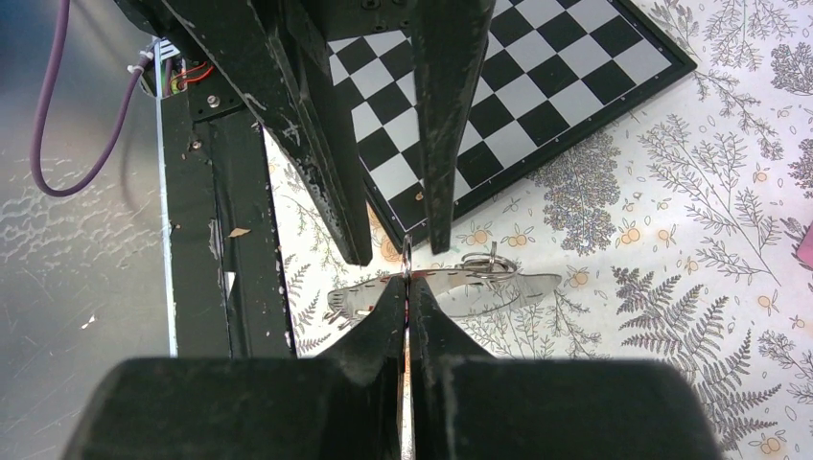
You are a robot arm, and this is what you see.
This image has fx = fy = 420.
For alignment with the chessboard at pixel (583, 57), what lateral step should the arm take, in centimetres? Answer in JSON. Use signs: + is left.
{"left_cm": -16.4}

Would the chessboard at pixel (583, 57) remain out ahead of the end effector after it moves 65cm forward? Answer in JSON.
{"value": false}

